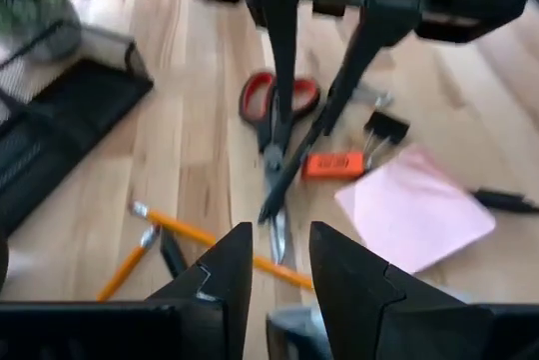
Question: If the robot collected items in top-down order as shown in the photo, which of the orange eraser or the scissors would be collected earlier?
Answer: the scissors

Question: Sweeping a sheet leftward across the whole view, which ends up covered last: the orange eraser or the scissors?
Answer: the scissors

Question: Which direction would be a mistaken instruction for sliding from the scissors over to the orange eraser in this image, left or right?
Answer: left

